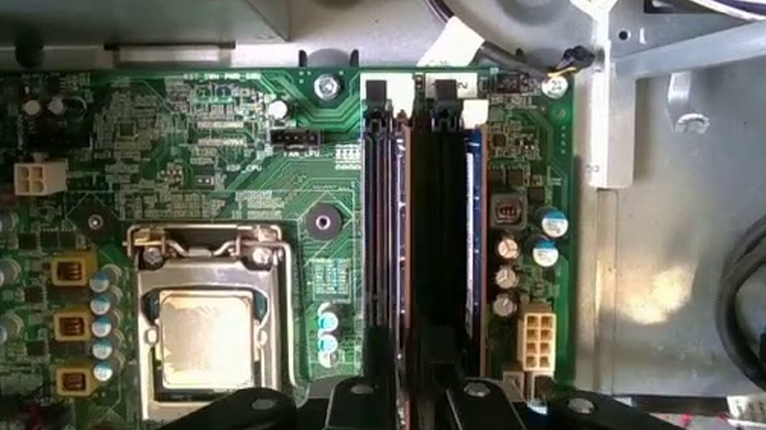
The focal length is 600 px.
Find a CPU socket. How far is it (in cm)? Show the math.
Position in the image: (210, 278)
Endpoints: (139, 324), (280, 313)
Size in pixels = √((280 - 139)² + (324 - 313)²) = 141 px
Real size ≈ 4.6 cm
Depth = focal length × real size / size in pixels = 600 × 4.6 / 141 = 19.6 cm
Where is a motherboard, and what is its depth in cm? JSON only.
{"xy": [111, 249], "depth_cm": 19.6}
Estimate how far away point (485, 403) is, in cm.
11.0
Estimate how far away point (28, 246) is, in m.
0.197
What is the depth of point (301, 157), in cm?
19.4
